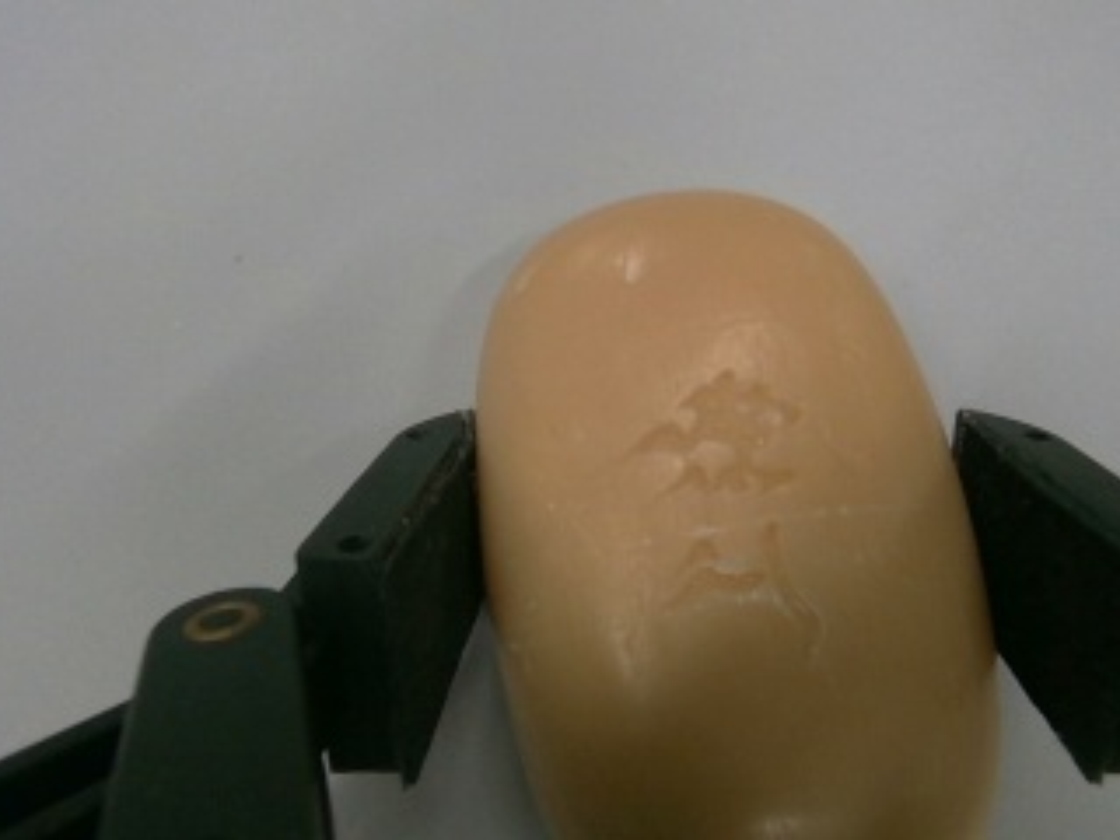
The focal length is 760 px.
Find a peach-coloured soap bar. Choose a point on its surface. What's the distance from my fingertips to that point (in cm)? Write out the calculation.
Where the fingertips would meet: pixel (702, 470), depth ≈ 11.4 cm
Peach-coloured soap bar: pixel (733, 554), depth ≈ 7.3 cm
Ahead = object depth - fingertip depth = 7.3 - 11.4 = -4.1 cm
Right of the fingertips ≈ 0.0 cm
Down from the fingertips ≈ 0.5 cm
Straight-line distance = √(ahead² + right² + down²) = √((-4.1)² + 0.0² + 0.5²) = 4.1 cm
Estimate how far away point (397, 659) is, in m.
0.07
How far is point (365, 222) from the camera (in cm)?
12.0
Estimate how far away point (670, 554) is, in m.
0.07
